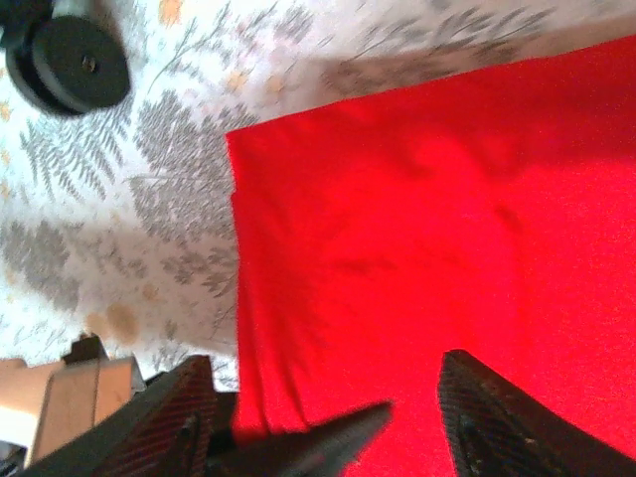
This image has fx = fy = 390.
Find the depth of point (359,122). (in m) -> 0.179 meters
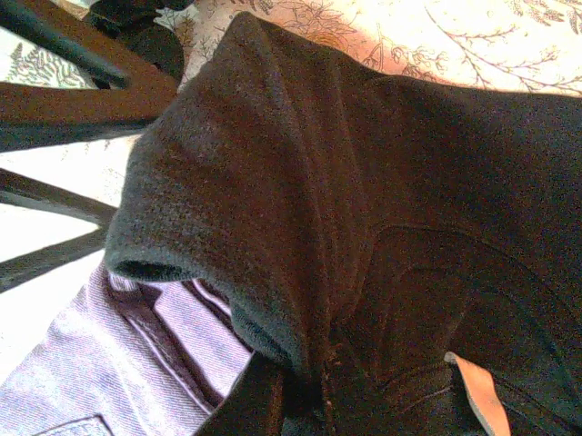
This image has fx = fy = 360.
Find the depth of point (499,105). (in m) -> 0.214 meters
